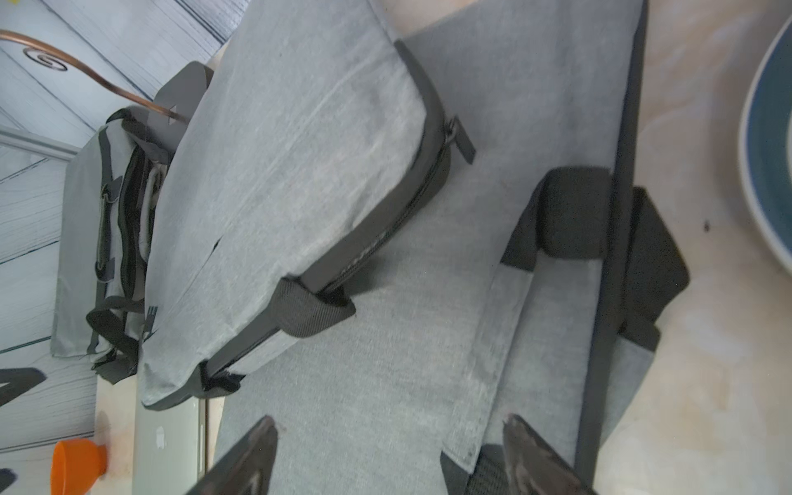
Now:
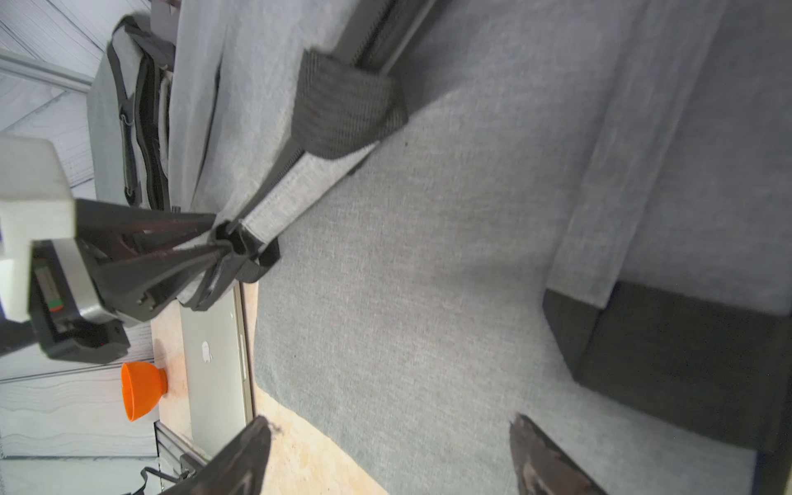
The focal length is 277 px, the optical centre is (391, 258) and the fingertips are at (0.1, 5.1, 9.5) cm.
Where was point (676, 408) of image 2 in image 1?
out of view
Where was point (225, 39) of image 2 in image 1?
[226, 229]
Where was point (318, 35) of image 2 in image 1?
[292, 267]
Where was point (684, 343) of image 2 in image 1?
out of view
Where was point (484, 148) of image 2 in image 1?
[406, 336]
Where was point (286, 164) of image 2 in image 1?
[265, 334]
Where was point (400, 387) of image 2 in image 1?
out of view
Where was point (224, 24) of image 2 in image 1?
[228, 218]
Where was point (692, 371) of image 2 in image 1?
out of view
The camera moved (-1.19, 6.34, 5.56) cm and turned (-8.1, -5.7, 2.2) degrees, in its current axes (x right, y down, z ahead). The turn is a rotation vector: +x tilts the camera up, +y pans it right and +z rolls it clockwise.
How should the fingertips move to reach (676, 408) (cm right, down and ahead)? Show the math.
Same point in image 1: out of view, so can't triangulate
Estimated depth: about 8.2 cm
Right of the camera: about 8.5 cm
Down from the camera: about 4.1 cm
From the fingertips = (right, down, depth) - fingertips = (8.5, 4.1, 8.2) - (0.1, 5.1, 9.5) = (8.4, -1.0, -1.3) cm
Would the fingertips close on that exact spot? no
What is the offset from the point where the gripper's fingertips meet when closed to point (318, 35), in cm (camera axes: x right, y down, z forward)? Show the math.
Same point in image 1: (292, 267)
Lens distortion: small
With the camera's turn undone = (292, 267) rotated by (8.1, 5.7, -2.2) degrees = (321, 231)
Parallax in y = 231 - 35 = 196 px
Pixels from centre = 231 - 258 = -27 px
Depth = (focal length * move down - pixels from centre * move ahead) / parallax = (277 * 6.34 - (-27) * 5.56) / 196 = (1756.18 - (-150.12)) / 196 = 1906.3 / 196 = 9.7 cm
Right of the camera: about -2.6 cm
Down from the camera: about -7.3 cm
From the fingertips = (right, down, depth) - fingertips = (-2.6, -7.3, 9.7) - (0.1, 5.1, 9.5) = (-2.7, -12.4, 0.2) cm
Would the fingertips close on that exact spot? no
